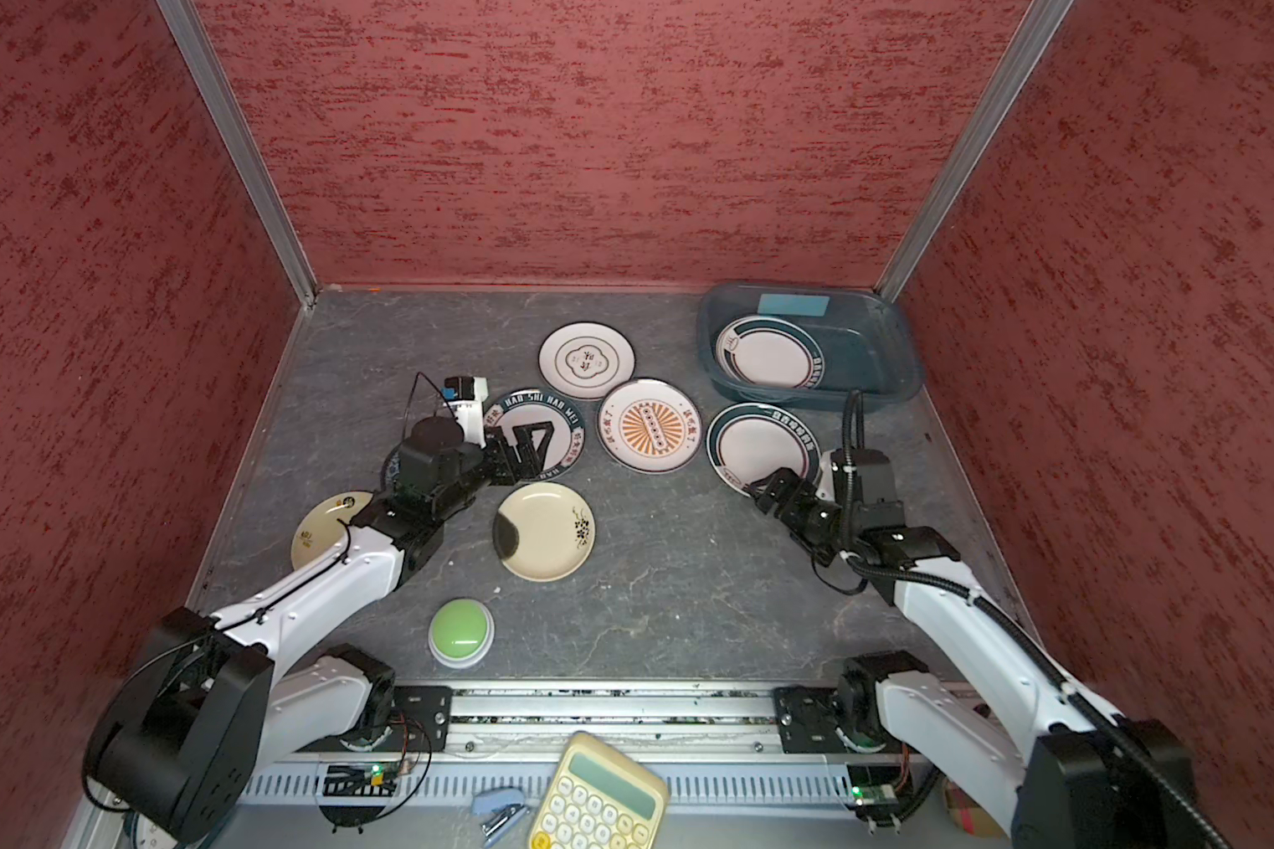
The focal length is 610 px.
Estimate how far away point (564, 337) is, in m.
1.16
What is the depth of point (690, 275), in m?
1.26
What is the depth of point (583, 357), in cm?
112.6
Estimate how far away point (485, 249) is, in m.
1.20
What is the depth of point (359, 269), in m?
1.25
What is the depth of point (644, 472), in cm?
97.4
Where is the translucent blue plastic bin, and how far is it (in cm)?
(873, 361), 113.7 cm
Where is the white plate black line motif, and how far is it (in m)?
(586, 358), 1.126 m
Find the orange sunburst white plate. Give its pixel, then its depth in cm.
(644, 422), 103.6 cm
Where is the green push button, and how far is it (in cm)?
(461, 631), 80.1 cm
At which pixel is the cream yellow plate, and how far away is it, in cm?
(557, 528), 91.7 cm
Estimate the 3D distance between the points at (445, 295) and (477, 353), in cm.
17.3
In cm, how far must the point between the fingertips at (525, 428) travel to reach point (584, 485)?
18.1
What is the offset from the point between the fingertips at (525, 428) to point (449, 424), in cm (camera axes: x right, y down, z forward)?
-7.2, -2.7, -17.2
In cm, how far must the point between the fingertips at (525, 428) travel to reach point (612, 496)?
20.8
